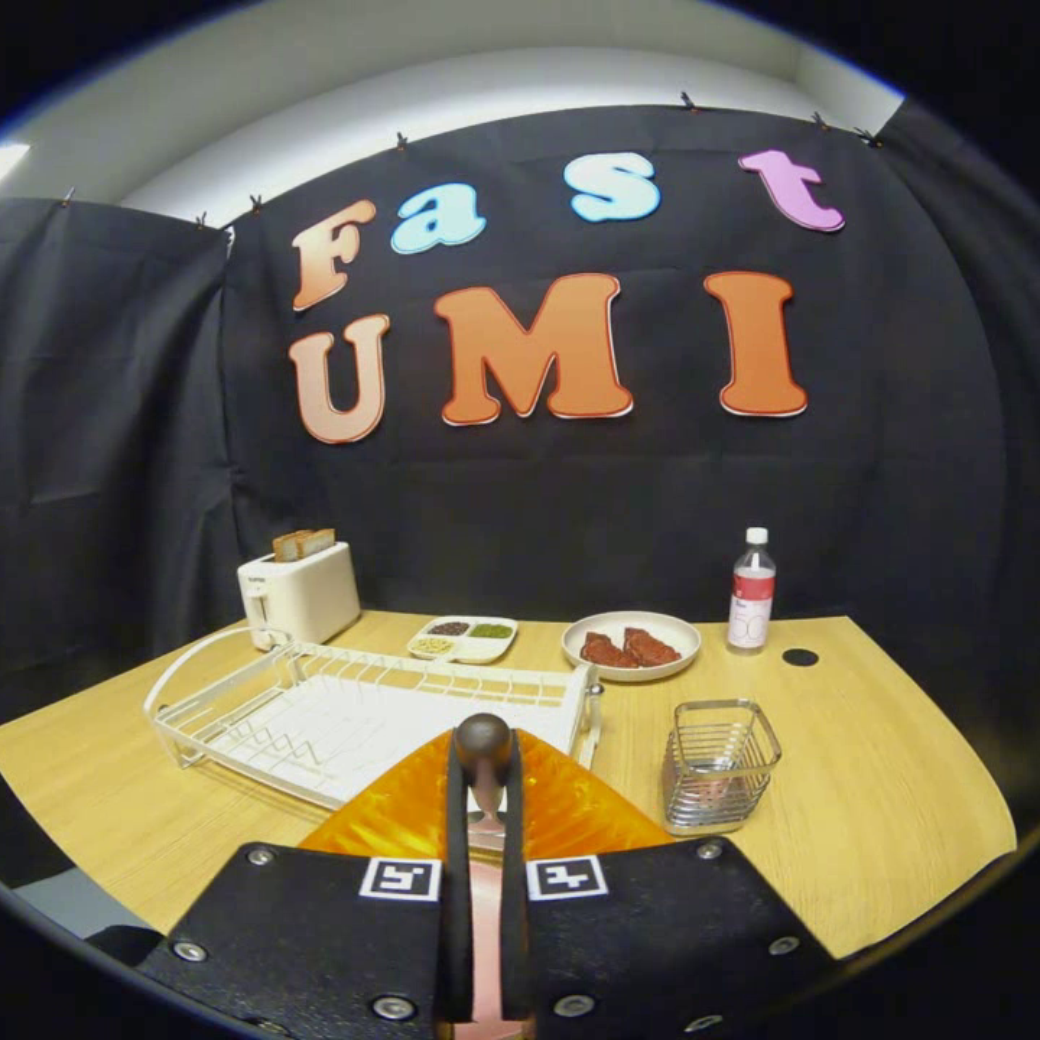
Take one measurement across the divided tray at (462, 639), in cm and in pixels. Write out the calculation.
Real size ≈ 15.2 cm
Opposite edges: (412, 637), (512, 642)
Size in the image = √((512 − 412)² + (642 − 637)²) = 100 px
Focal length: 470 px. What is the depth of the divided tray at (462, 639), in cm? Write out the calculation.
Depth = focal length × real size ÷ size in the image = 470 × 15.2 ÷ 100 = 71.4 cm
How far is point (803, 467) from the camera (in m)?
0.636
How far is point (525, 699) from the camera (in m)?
0.494
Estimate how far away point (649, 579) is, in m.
0.766
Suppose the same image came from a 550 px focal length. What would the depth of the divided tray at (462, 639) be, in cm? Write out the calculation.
Depth = focal length × real size ÷ size in the image = 550 × 15.2 ÷ 100 = 83.6 cm
